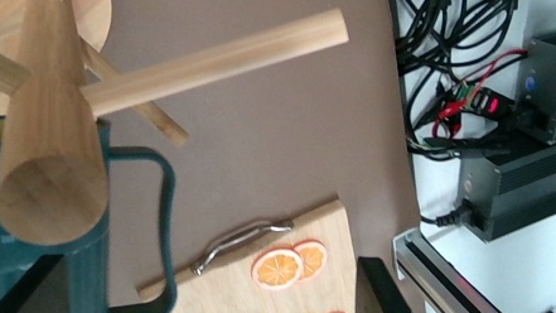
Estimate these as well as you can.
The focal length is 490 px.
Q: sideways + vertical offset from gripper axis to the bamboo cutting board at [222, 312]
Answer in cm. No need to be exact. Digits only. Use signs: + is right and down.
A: [-1, 20]
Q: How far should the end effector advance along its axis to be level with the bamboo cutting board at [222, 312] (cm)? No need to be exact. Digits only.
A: 36
